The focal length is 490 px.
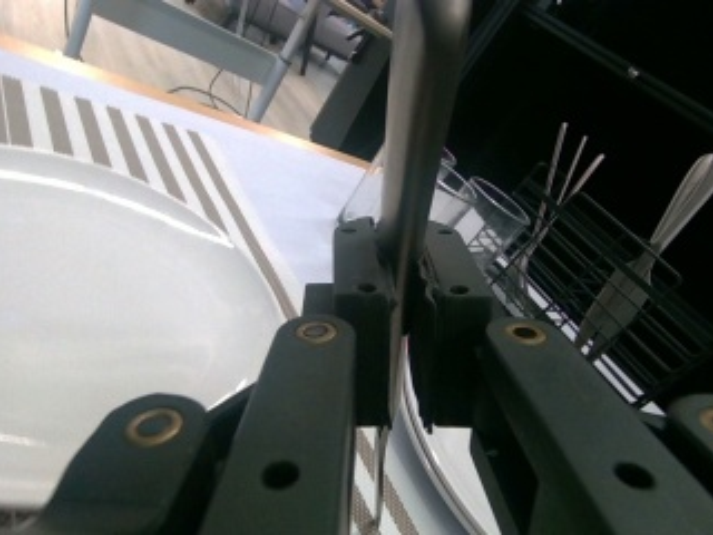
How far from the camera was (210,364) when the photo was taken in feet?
0.795

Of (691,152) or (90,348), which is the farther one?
(691,152)

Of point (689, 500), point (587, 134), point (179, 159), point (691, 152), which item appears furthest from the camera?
point (587, 134)

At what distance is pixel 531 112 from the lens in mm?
1542

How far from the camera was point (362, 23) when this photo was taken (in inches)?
65.28

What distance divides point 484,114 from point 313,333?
1.745 metres

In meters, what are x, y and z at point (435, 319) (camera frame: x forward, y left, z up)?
(0.084, -0.014, -0.009)

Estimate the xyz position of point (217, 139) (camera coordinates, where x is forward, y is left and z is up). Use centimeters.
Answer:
(45.3, 13.0, 12.0)

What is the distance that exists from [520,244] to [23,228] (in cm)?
42.0

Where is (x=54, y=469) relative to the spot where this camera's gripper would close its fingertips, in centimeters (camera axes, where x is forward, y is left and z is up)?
(5.1, 10.5, -7.1)

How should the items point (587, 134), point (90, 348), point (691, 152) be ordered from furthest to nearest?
point (587, 134), point (691, 152), point (90, 348)

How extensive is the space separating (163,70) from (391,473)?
2.517m

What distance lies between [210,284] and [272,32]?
3.412 meters

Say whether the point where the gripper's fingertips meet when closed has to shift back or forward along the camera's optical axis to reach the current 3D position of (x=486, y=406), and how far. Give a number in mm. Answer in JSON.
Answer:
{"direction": "back", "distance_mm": 26}

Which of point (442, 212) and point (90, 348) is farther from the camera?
point (442, 212)

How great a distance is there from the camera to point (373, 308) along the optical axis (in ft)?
0.274

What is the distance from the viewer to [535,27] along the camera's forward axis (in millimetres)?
1476

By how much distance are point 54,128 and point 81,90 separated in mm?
76

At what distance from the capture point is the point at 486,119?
1.676 m

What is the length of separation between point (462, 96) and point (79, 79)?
145.8 cm

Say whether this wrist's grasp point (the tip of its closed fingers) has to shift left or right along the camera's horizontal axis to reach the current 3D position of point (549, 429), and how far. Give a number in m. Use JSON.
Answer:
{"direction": "right", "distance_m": 0.017}

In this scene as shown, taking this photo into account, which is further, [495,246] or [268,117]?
[268,117]

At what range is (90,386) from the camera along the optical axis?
0.644 ft

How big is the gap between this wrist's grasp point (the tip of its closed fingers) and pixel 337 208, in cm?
38.4

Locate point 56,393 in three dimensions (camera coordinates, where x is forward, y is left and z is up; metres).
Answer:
(0.187, 0.116, -0.049)

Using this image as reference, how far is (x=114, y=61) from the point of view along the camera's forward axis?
210.6cm

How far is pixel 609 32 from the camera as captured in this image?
51.99 inches
